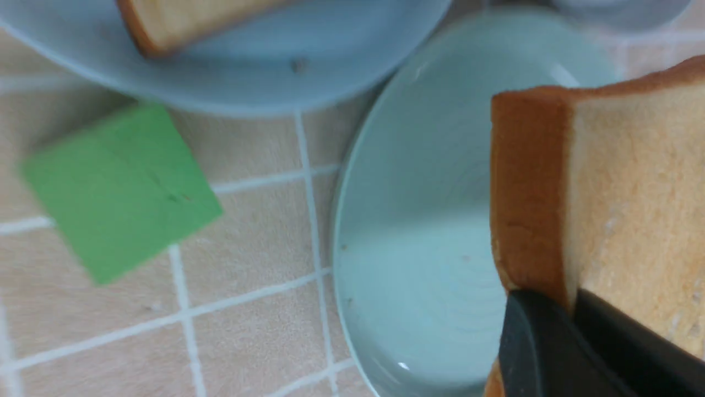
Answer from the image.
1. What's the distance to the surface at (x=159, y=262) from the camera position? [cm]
16.4 cm, roughly.
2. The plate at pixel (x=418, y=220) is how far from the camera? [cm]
Depth: 21.9 cm.
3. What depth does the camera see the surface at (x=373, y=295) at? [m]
The depth is 0.206 m.
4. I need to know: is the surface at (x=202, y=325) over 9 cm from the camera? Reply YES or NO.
YES
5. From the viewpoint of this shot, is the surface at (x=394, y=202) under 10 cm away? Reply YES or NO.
NO
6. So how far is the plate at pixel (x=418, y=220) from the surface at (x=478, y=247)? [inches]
About 1.6 in apart.
